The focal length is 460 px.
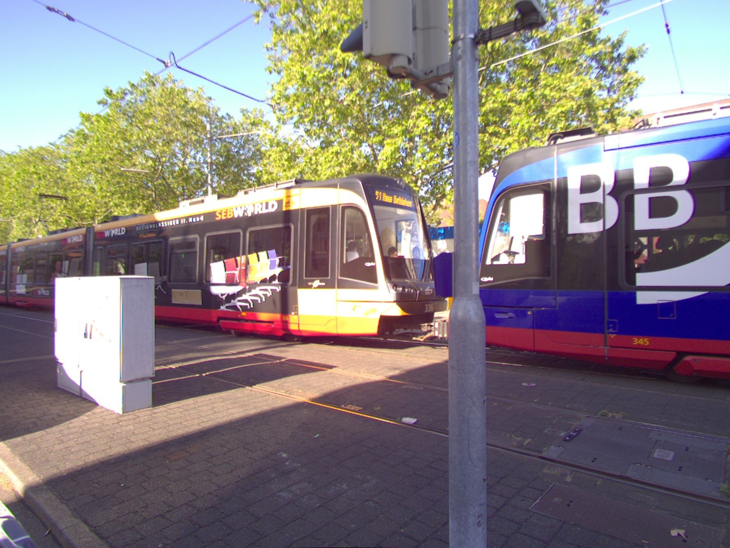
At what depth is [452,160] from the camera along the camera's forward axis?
1897mm

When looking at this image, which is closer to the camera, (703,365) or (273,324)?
(703,365)

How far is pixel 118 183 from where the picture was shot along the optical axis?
27550 millimetres

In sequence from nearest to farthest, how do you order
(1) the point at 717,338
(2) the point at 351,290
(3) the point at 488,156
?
(3) the point at 488,156 → (1) the point at 717,338 → (2) the point at 351,290

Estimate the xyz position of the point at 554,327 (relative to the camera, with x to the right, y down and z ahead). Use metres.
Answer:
(2.68, 0.74, 6.59)

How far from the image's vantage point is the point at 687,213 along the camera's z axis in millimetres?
5720

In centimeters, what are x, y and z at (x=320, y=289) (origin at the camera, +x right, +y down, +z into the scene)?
(-85, 29, 868)

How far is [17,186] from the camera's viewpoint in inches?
1522

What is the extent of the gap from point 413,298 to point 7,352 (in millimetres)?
7979

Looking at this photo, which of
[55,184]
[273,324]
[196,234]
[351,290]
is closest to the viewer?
[351,290]

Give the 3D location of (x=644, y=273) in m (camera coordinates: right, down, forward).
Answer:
(3.52, -0.01, 5.90)

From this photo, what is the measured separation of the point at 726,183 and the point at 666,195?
0.58 meters

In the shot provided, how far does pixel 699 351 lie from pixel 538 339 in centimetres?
184

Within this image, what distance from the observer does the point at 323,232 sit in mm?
8757

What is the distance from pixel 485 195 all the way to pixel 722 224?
5.22m

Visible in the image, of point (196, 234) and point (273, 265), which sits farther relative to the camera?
point (196, 234)

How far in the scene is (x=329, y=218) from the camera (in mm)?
8826

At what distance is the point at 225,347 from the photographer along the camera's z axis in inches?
363

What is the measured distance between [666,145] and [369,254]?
4.85 metres

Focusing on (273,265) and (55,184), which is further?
(55,184)

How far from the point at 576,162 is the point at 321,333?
5.15 metres

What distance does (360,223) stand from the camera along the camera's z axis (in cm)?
841

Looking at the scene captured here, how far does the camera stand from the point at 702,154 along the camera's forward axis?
5674 mm
